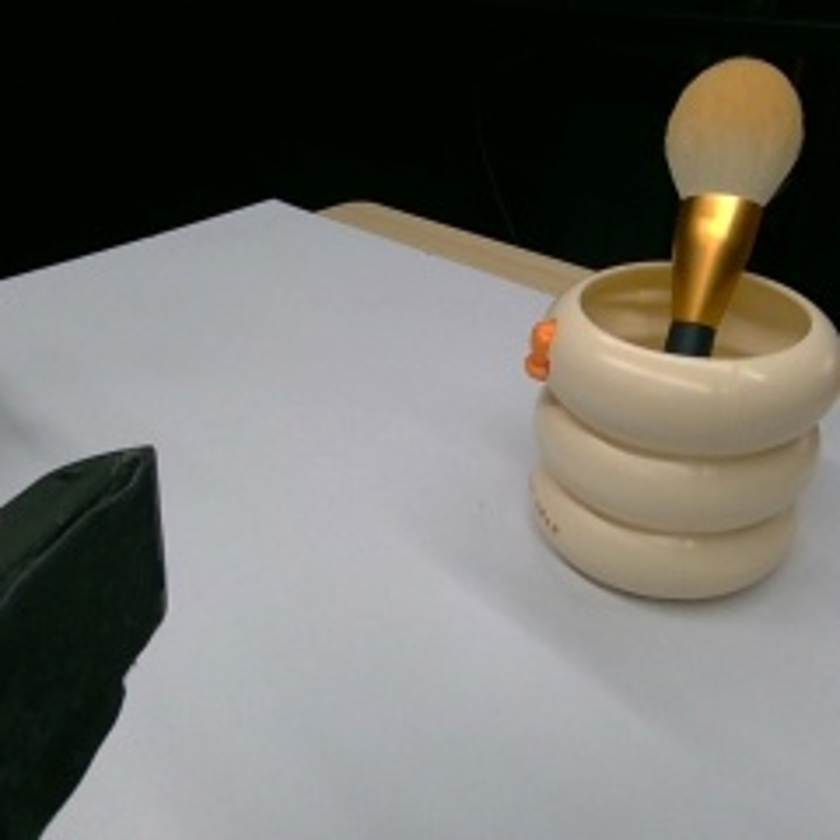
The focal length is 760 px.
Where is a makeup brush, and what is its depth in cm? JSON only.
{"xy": [736, 113], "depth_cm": 26.3}
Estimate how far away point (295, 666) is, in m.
0.263
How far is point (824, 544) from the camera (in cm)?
30.2
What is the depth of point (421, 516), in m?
0.325
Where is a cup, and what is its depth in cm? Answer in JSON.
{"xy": [680, 435], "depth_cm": 23.7}
